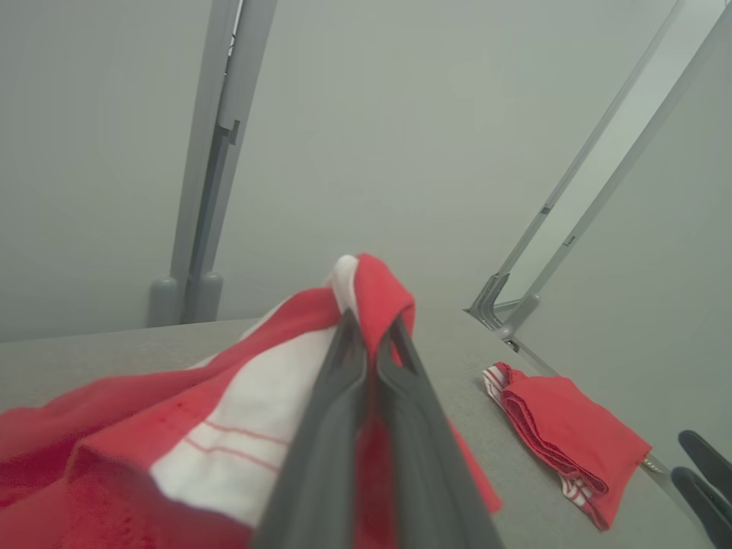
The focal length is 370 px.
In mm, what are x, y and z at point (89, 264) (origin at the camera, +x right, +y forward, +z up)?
(-379, 514, 13)

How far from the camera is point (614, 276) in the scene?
0.968 m

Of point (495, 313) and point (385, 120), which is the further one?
point (495, 313)

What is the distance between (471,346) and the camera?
0.530 meters

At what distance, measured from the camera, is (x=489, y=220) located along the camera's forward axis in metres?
1.022

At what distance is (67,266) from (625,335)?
1.169 metres

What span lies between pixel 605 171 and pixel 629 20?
354mm

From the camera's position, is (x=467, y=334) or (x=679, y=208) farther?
(x=679, y=208)

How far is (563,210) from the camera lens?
1111 mm

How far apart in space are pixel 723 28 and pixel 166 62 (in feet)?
3.854

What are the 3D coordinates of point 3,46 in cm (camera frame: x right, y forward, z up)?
(-34.1, 34.7, 21.5)

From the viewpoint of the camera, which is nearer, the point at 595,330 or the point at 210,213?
the point at 210,213

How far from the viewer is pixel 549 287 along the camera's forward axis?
1.119m

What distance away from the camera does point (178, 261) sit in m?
0.593

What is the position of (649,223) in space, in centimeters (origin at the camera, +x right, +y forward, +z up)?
(71.8, 91.3, 12.9)

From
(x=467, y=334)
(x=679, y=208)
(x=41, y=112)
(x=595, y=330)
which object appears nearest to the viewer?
(x=41, y=112)

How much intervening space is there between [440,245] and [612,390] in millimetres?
597

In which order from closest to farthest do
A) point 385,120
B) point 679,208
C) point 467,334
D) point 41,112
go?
point 41,112, point 467,334, point 385,120, point 679,208

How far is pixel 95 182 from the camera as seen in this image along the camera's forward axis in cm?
46.1

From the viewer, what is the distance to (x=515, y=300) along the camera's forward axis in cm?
121.3

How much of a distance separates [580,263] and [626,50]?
54.2cm

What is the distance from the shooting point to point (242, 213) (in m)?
0.613

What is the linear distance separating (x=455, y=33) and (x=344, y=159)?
275 mm
